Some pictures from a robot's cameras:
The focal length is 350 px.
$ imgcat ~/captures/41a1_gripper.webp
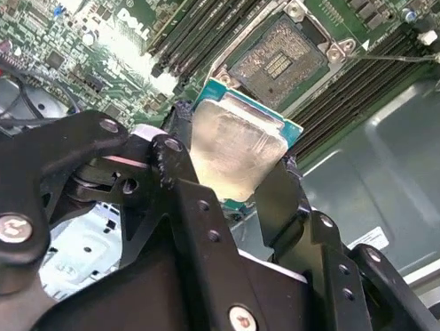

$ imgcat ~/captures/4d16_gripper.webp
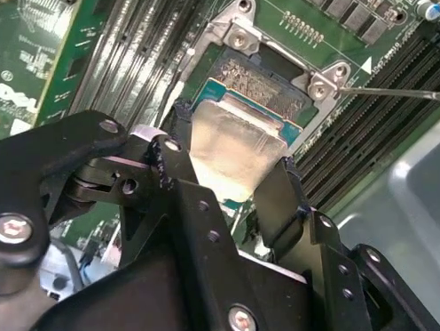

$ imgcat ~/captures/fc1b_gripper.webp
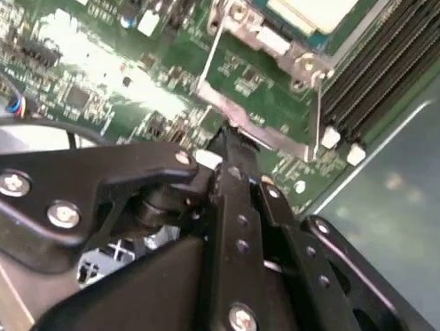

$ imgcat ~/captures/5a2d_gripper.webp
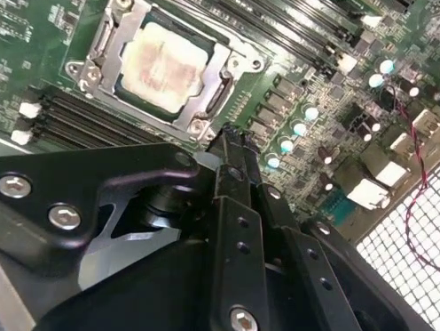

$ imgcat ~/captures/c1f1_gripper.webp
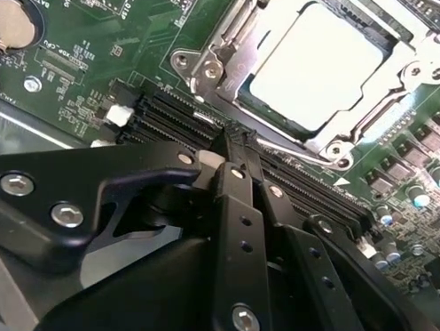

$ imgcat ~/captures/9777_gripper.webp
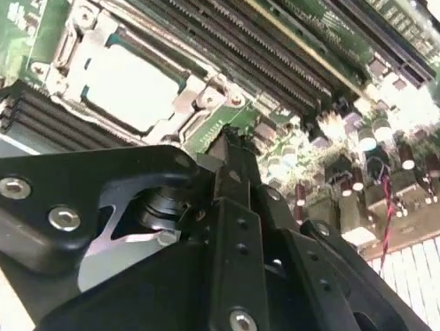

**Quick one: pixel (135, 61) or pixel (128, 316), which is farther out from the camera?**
Pixel (135, 61) is more distant.

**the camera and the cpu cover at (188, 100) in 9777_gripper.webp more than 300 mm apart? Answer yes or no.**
no

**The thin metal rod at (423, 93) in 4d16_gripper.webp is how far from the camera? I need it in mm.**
Maybe 129 mm.

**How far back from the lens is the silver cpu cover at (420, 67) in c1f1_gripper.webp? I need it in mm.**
The depth is 144 mm.

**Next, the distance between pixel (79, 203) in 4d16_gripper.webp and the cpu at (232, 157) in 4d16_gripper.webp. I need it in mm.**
That's roughly 67 mm.

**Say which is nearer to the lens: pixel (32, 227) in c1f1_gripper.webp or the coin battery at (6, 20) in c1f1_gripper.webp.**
Pixel (32, 227) in c1f1_gripper.webp is nearer the lens.

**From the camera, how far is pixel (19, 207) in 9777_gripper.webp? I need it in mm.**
66 mm.

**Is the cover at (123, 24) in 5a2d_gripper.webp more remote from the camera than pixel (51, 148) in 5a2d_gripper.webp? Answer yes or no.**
no

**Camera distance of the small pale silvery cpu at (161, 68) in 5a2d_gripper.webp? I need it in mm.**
Around 201 mm.

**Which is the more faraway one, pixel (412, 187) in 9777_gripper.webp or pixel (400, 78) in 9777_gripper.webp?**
The more distant is pixel (412, 187) in 9777_gripper.webp.

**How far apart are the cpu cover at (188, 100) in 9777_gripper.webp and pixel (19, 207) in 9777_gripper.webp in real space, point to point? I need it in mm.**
Estimated: 126 mm.

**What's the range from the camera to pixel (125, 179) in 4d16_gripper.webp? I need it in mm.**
The camera is 103 mm from pixel (125, 179) in 4d16_gripper.webp.

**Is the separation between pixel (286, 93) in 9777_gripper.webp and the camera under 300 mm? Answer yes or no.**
yes

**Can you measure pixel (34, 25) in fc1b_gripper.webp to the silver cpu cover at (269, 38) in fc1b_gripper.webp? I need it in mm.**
~120 mm

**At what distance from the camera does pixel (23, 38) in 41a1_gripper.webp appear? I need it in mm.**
Pixel (23, 38) in 41a1_gripper.webp sits about 260 mm away.

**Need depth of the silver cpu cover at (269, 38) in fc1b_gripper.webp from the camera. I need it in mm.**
Estimated at 181 mm.

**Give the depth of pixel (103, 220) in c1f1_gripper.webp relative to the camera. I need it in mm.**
Looks like 91 mm.

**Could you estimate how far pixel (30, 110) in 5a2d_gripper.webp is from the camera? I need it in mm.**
I'd estimate 202 mm.

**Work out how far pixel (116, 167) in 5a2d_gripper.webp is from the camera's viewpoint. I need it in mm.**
Looks like 90 mm.

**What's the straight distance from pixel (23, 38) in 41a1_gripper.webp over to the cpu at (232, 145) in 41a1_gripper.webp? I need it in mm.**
212 mm

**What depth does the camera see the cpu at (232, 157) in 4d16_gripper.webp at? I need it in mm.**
The depth is 146 mm.

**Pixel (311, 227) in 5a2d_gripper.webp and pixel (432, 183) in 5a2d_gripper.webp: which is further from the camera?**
Pixel (432, 183) in 5a2d_gripper.webp is the more distant one.

